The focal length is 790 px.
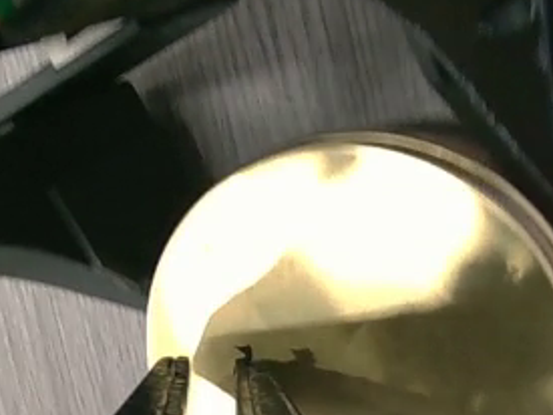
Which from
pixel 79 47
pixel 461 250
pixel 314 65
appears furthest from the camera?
pixel 314 65

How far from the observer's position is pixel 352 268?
0.449ft

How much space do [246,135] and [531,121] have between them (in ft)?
0.302

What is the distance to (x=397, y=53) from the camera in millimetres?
196

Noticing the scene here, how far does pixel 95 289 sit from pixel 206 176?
0.182 feet

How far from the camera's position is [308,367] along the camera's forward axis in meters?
0.141

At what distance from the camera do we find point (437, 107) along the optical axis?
19.5 centimetres

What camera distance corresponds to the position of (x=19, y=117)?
16.7cm

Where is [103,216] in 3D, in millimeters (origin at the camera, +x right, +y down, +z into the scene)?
(-38, 2, 173)

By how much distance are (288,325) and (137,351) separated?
0.104 m

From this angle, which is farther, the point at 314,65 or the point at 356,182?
the point at 314,65

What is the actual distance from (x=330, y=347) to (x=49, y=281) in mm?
67

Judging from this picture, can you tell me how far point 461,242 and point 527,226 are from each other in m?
0.011

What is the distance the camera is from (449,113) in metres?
0.194

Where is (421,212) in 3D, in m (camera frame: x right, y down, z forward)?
(0.024, 0.001, 0.133)

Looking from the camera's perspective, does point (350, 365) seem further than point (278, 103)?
No

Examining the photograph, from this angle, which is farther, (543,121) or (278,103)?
(278,103)

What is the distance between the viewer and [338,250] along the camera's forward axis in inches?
5.42

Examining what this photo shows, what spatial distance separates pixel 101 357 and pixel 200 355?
9.9cm

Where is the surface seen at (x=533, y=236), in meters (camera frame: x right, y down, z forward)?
(0.041, 0.005, 0.129)

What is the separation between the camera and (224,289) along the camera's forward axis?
0.146m

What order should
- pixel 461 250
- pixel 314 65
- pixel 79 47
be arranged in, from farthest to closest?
pixel 314 65
pixel 79 47
pixel 461 250

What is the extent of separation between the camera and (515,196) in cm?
13.9
